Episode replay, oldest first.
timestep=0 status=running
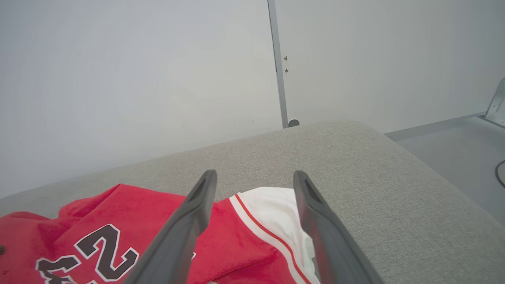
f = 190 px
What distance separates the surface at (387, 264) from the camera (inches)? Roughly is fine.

~8 inches

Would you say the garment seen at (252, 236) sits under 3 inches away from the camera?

No

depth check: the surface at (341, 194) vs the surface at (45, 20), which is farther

The surface at (45, 20)

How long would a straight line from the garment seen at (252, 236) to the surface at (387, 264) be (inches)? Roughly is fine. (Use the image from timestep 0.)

~5 inches

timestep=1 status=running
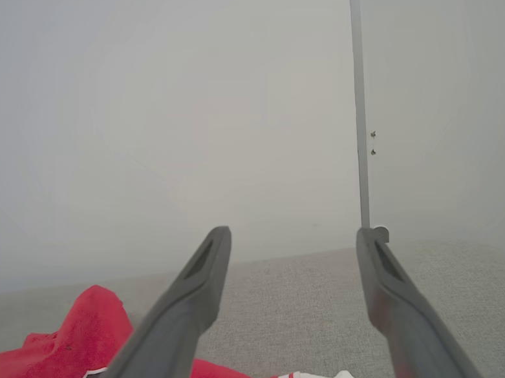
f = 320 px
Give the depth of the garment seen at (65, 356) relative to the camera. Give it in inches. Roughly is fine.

~11 inches

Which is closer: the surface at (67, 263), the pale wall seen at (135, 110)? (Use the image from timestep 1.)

The pale wall seen at (135, 110)

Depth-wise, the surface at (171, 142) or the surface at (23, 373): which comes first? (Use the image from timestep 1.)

The surface at (23, 373)

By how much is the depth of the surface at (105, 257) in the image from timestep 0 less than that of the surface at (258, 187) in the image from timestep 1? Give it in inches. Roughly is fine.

16 inches

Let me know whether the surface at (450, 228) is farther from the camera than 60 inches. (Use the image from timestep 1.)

No

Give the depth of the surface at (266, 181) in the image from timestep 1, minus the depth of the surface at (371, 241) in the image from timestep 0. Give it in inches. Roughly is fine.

16 inches

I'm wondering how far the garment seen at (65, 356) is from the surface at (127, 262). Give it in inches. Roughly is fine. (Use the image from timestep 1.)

~17 inches

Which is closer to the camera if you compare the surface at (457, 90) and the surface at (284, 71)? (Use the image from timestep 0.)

The surface at (284, 71)

